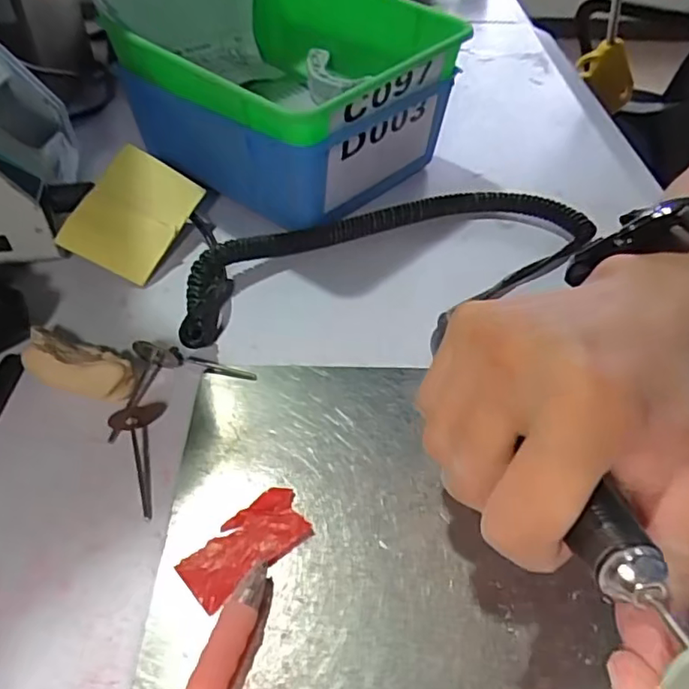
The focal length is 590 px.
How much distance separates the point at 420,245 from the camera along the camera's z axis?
37.5cm

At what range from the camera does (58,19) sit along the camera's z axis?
0.44 metres

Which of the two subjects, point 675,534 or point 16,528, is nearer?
point 675,534

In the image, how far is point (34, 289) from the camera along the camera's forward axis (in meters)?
0.31

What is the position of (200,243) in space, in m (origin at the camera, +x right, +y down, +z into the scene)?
(-0.083, -0.058, 0.340)

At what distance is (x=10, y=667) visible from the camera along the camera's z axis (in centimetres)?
18.3

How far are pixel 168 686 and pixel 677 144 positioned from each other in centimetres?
154.8

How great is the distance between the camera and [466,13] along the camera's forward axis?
728 mm

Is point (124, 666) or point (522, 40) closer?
point (124, 666)

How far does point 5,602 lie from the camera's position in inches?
7.77

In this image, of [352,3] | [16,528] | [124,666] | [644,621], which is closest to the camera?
[644,621]

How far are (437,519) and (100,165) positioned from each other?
325 mm

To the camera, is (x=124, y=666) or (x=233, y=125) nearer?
(x=124, y=666)

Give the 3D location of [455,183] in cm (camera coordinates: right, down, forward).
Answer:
(7.9, -11.5, 42.0)

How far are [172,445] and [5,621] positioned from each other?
0.08 metres

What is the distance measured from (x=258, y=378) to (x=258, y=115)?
13.2cm

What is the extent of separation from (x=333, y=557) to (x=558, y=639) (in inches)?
3.10

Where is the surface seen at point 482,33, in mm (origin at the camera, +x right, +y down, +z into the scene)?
(144, -326, 620)

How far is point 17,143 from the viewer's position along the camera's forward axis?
308mm

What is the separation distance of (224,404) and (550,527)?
0.512 feet

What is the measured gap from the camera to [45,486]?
0.758 feet

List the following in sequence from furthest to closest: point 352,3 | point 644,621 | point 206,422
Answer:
point 352,3 → point 206,422 → point 644,621

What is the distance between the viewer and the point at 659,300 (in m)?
0.20
